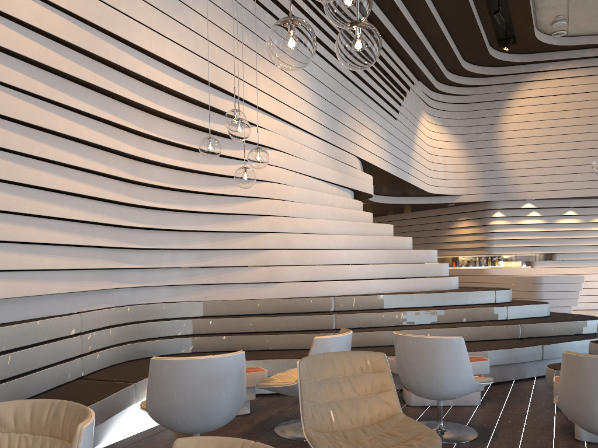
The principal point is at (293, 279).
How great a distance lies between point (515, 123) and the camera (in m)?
12.0

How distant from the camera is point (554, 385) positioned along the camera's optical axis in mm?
3822

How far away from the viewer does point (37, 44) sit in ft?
10.2

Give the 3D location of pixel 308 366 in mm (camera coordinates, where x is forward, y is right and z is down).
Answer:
(2773, 81, 469)

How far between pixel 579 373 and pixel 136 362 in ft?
12.0

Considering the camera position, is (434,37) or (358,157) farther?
(434,37)

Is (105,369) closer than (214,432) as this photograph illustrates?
No

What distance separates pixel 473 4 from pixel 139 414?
9.02 meters

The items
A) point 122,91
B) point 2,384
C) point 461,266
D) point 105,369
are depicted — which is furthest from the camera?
point 461,266

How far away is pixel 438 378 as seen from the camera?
354cm

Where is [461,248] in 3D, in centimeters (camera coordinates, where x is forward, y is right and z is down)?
(1348, 442, -82)

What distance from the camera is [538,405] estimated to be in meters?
4.52

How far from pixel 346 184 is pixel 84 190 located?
163 inches

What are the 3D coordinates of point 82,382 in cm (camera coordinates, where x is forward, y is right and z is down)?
(402, -164, 81)

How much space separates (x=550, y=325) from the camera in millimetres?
5973

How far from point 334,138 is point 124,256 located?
3560mm

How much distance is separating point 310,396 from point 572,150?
11510 millimetres

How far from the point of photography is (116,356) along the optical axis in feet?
15.4

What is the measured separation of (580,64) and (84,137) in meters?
11.8

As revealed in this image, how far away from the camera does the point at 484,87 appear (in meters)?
12.1

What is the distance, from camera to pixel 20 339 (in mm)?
3440

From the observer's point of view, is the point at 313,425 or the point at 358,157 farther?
the point at 358,157

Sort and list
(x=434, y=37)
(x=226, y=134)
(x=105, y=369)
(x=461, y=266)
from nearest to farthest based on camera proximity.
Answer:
(x=105, y=369)
(x=226, y=134)
(x=434, y=37)
(x=461, y=266)
